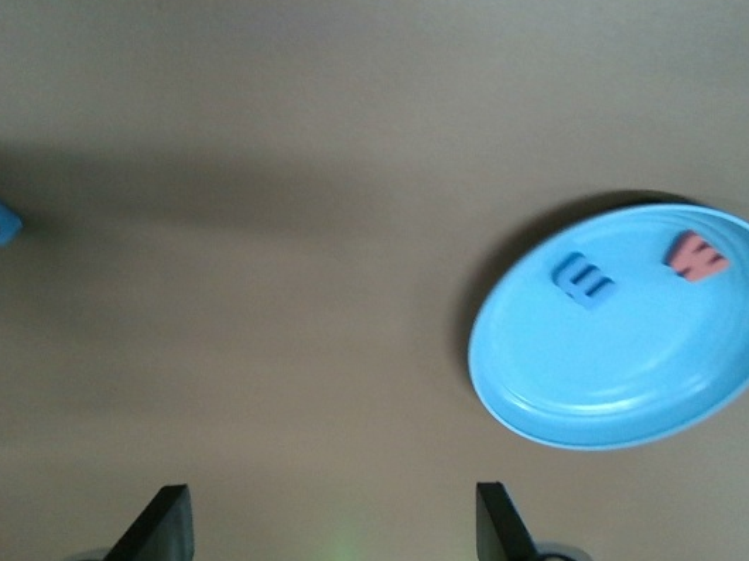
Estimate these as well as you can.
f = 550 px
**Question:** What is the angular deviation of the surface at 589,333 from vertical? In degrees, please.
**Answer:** 89 deg

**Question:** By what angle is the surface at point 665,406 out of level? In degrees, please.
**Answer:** 34 deg

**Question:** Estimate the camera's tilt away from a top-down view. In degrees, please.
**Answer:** 33 deg

